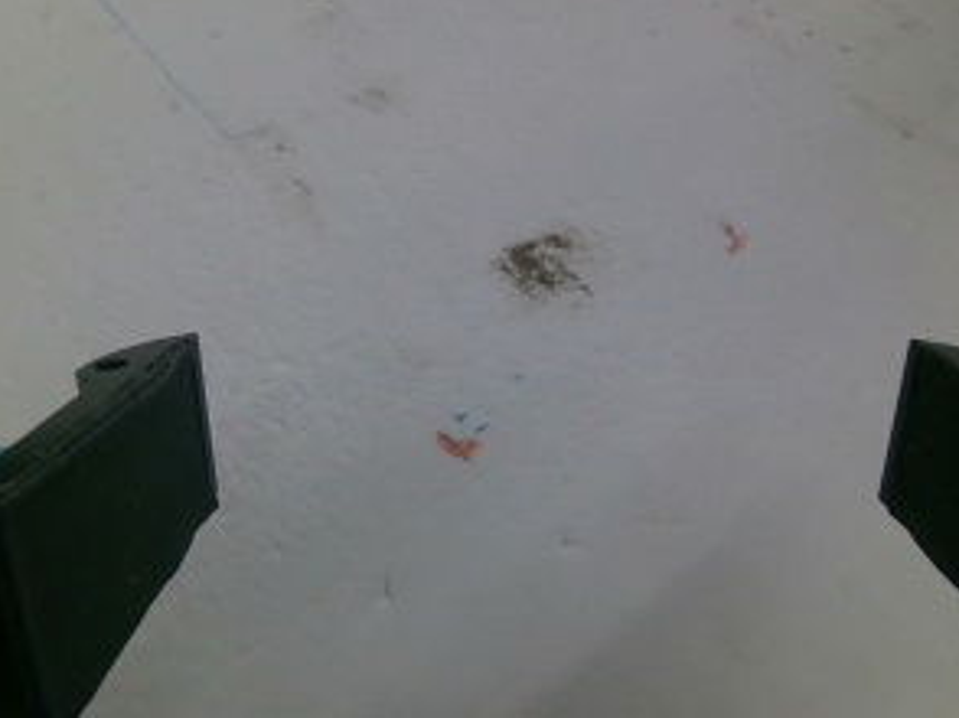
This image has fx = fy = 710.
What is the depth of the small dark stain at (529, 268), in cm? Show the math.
True span ≈ 1.9 cm
Opposite edges: (504, 272), (575, 261)
Apparent span = √((575 - 504)² + (272 - 261)²) = 72 px
Depth = focal length · true span / apparent span = 710 · 1.9 / 72 = 18.7 cm
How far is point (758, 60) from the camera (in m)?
0.24
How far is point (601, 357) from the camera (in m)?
0.16
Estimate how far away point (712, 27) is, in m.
0.25
